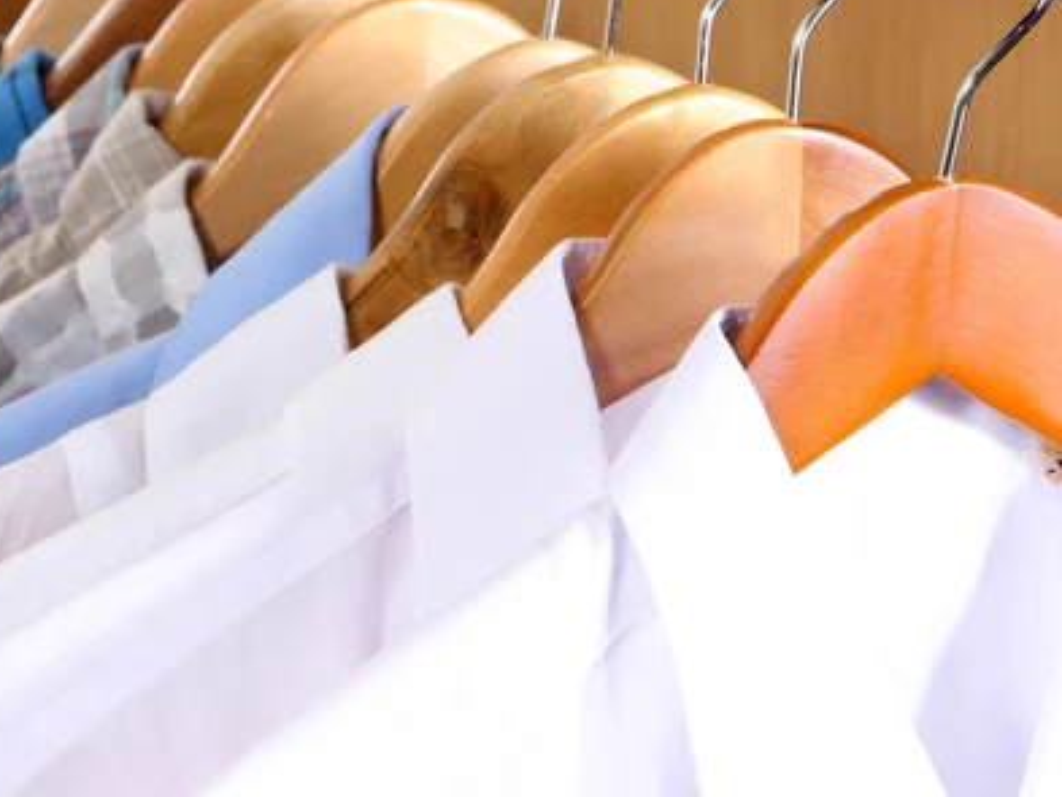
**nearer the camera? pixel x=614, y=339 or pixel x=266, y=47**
pixel x=614, y=339

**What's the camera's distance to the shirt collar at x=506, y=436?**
97.9 centimetres

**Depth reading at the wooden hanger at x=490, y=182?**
110.4 centimetres

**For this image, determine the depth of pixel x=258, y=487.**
100.7 centimetres

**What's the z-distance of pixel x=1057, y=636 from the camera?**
100.2 centimetres

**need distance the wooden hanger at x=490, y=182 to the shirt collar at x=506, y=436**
14.4 centimetres

